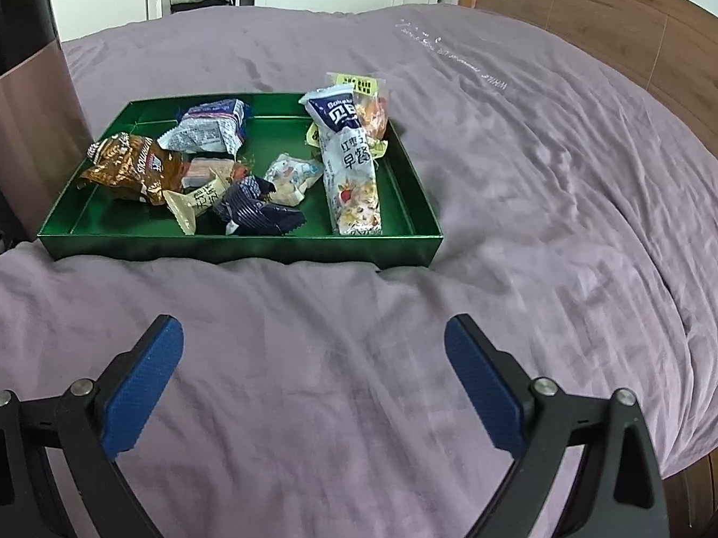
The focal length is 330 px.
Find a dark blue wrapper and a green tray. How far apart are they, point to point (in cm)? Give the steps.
Dark blue wrapper: at (255, 208), depth ≈ 20.3 cm
Green tray: at (238, 244), depth ≈ 20.2 cm
Gap across the image ≈ 2.5 cm
Depth gap = 20.3 - 20.2 = 0.1 cm
Total distance = √(gap across the image² + depth gap²) = √(2.5² + 0.1²) = 2.5 cm
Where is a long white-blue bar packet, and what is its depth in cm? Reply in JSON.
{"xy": [351, 165], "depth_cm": 24.2}
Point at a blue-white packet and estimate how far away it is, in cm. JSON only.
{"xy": [211, 126], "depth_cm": 28.4}
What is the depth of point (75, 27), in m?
1.451
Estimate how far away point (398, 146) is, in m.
0.292
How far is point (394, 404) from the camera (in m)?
0.145
